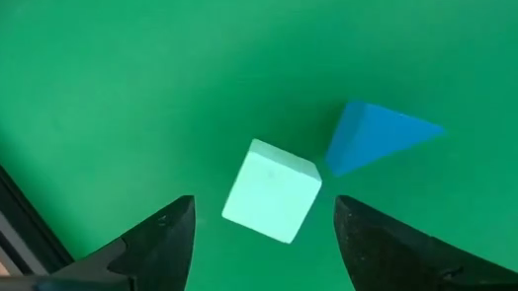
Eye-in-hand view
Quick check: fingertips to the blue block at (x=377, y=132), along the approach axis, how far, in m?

Ignoring sideways offset, the blue block at (x=377, y=132) is ahead of the fingertips along the tool axis by 0.012 metres.

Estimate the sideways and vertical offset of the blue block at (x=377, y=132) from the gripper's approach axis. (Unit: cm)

In the tool frame, pointing the fingers straight at the blue block at (x=377, y=132) calls for a shift of 3.8 centimetres right and 2.5 centimetres up.

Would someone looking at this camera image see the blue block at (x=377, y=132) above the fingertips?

Yes.

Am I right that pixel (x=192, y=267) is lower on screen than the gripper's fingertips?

Yes.

